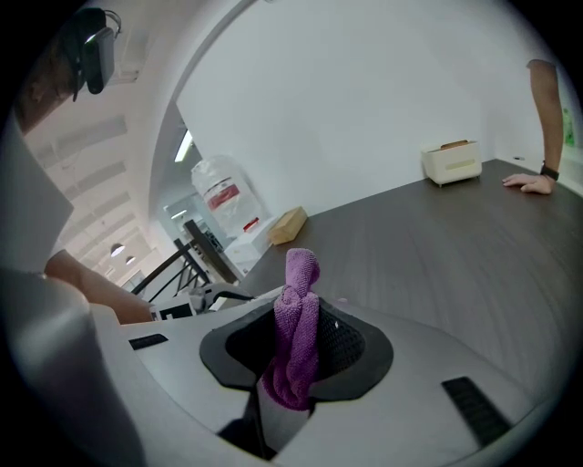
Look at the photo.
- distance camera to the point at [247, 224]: 70.8 centimeters
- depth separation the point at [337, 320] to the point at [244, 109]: 49.0 centimeters
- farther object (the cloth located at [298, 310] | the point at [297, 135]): The point at [297, 135]
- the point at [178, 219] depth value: 324.3 centimeters
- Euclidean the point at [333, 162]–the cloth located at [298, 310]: 62.5 centimeters
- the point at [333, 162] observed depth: 56.8 centimeters
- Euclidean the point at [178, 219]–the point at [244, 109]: 417.4 centimeters
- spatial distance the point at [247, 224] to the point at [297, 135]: 51.0 centimeters
